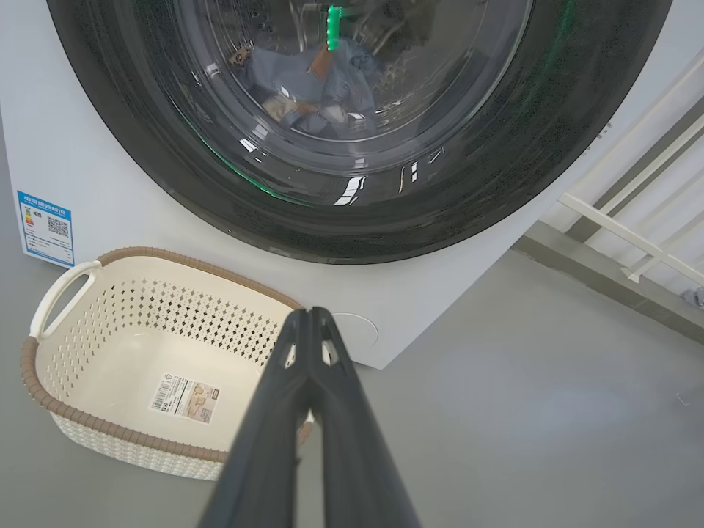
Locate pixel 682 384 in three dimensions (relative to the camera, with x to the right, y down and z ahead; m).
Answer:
(1.028, 0.376, 1.168)

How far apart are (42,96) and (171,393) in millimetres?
365

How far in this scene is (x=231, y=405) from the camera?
0.46 meters

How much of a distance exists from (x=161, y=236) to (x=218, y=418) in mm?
244

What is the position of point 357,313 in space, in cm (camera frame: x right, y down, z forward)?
(0.6, 7.2, 51.9)

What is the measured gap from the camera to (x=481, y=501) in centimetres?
54.8

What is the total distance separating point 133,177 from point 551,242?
1.42m

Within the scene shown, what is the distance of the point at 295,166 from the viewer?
0.36 metres

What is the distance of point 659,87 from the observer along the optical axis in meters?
0.33

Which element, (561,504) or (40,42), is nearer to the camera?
(40,42)

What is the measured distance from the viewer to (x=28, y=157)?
34.8cm

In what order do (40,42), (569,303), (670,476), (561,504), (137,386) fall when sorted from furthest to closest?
1. (569,303)
2. (670,476)
3. (561,504)
4. (137,386)
5. (40,42)

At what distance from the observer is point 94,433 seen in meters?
0.28

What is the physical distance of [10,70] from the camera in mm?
291

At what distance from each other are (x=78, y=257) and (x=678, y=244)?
6.023ft

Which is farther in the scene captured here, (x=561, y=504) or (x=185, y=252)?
(x=561, y=504)

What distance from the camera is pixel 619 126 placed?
13.83 inches

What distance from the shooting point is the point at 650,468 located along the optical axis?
31.54 inches

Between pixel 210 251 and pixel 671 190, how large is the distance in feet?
5.14

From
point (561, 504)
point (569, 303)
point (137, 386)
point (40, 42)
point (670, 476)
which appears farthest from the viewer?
point (569, 303)

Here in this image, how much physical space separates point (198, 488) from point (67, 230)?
0.36 metres

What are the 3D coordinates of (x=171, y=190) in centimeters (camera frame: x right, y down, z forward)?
(-18.6, -7.6, 34.6)

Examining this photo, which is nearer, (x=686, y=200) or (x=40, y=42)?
(x=40, y=42)
